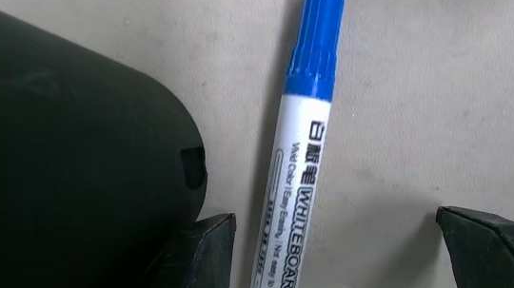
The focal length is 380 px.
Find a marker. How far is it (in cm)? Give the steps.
Location: (289, 189)
Edge pixels: (269, 169), (317, 178)
Apparent size = √((317 - 269)² + (178 - 169)²) = 49 px
Real size ≈ 1.3 cm
Depth = focal length × real size / apparent size = 380 × 1.3 / 49 = 10.1 cm
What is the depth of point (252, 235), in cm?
11.3
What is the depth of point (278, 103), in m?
0.105
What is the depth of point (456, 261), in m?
0.096
